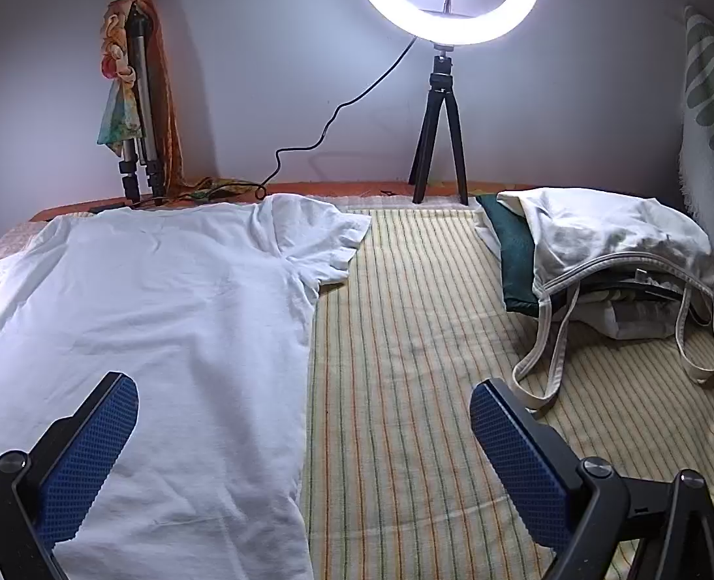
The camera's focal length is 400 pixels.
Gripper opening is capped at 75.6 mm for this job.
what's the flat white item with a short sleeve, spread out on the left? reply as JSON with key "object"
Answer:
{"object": "t-shirt"}
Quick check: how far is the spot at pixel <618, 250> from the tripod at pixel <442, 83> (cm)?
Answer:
32.8 cm
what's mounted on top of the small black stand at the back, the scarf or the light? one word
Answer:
light
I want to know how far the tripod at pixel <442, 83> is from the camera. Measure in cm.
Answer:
49.7 cm
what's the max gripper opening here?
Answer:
75.6 mm
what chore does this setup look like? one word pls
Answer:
folding
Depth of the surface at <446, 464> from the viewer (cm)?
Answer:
23.0 cm
